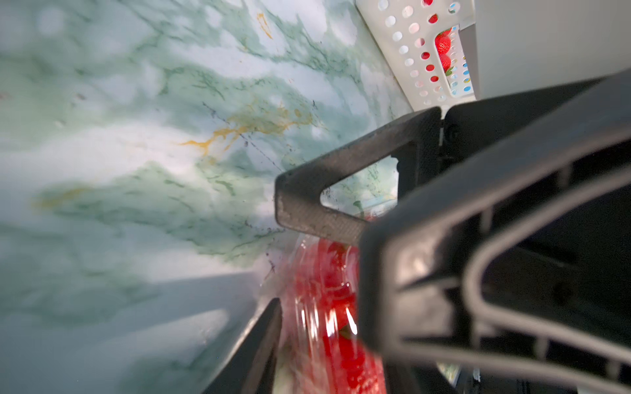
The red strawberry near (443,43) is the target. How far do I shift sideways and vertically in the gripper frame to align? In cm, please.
Right: 10.9 cm; up: 10.6 cm.
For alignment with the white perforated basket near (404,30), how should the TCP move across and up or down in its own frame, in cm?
Right: 7.1 cm; up: 11.5 cm.
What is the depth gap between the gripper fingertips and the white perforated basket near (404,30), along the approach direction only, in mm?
Roughly 177 mm.
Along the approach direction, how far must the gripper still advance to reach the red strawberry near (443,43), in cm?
Roughly 17.7 cm.
